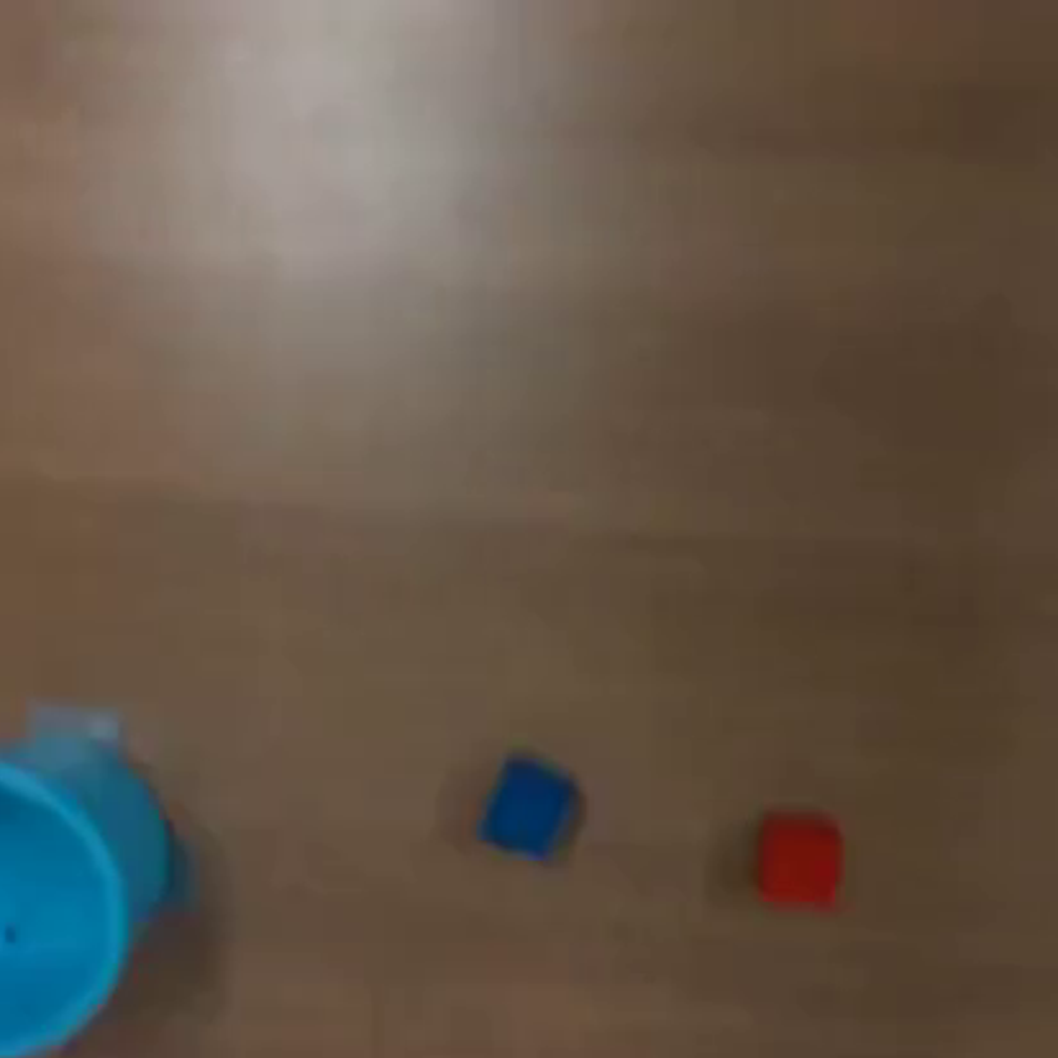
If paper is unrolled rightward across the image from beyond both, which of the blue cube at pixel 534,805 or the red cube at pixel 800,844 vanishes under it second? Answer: the red cube
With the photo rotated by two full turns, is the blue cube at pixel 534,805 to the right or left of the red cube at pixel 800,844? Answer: left
